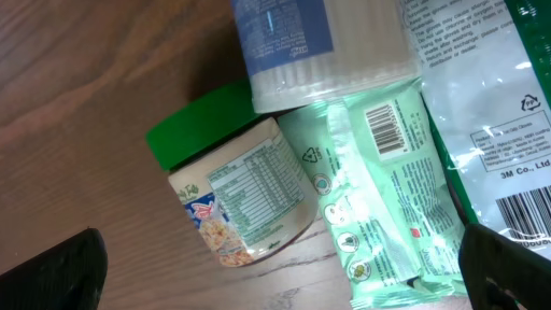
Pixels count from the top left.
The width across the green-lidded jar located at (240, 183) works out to 6.1 centimetres.
